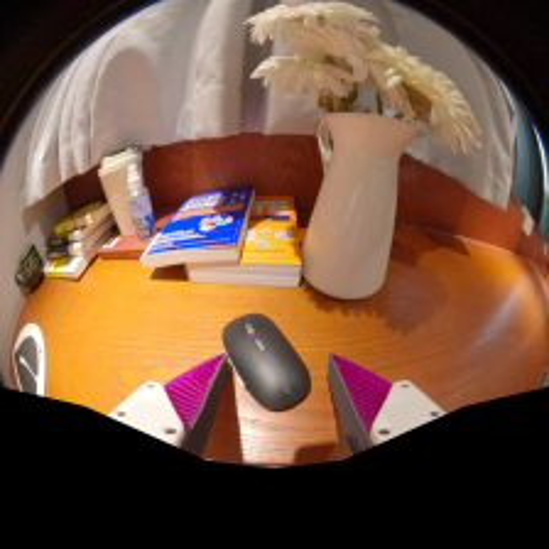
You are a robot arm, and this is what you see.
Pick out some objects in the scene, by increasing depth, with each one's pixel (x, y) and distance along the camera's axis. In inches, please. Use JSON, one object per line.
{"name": "black computer mouse", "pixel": [263, 359], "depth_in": 7.0}
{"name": "white pitcher vase", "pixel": [349, 234], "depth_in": 8.6}
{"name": "white paper cup", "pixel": [113, 167], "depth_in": 9.4}
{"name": "clear spray bottle", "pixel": [138, 199], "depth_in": 10.7}
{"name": "blue book", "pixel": [212, 226], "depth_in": 11.3}
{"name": "yellow book", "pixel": [273, 243], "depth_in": 11.4}
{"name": "red book", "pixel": [118, 246], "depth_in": 12.5}

